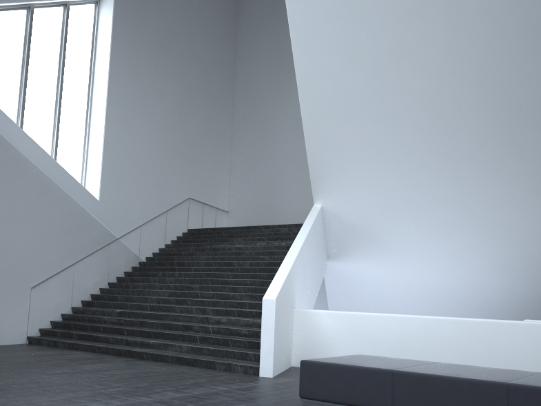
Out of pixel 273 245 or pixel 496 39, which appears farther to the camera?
pixel 273 245

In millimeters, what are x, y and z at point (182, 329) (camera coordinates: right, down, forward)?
(-1821, 2618, 12498)

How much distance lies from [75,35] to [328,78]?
26.0 ft

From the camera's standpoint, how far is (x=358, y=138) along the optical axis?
1331cm

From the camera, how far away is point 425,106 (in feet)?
38.3

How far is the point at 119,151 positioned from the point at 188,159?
13.9 feet

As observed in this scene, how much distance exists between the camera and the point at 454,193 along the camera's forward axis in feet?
42.0

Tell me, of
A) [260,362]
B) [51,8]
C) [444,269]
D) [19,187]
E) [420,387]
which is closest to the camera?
[420,387]

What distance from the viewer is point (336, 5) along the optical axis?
1123 cm

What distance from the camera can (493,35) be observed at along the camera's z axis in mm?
9903

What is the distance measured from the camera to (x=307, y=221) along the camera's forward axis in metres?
14.4

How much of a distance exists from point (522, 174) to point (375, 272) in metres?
5.91

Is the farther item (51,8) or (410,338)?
(51,8)

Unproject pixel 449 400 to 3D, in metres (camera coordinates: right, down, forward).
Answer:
(1.77, 1.94, 6.03)

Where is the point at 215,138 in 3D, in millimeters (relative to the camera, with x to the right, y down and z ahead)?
(-2125, -2464, 23557)

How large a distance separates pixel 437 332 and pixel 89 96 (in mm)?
11668

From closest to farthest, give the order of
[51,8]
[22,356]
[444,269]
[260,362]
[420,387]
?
1. [420,387]
2. [260,362]
3. [22,356]
4. [444,269]
5. [51,8]

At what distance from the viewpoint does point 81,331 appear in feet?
45.5

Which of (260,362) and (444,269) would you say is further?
(444,269)

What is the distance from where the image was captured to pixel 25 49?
48.4ft

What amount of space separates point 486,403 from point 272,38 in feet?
67.7

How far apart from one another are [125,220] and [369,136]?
801cm

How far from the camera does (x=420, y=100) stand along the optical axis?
38.2 ft
